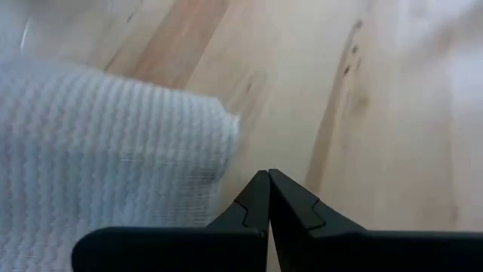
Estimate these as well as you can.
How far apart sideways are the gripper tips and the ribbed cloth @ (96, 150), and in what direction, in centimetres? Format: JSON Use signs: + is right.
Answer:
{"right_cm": -6.8}
